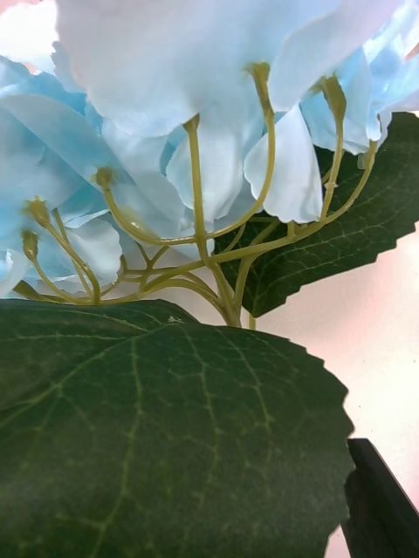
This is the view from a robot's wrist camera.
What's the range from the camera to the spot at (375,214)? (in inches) 4.0 in or so.
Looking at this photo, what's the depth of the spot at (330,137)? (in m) Maybe 0.082 m.
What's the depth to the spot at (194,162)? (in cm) The spot at (194,162) sits about 7.1 cm away.
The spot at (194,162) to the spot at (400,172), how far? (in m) Just about 0.073 m.
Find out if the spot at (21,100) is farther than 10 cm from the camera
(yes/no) No
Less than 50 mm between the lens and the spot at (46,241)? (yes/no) No
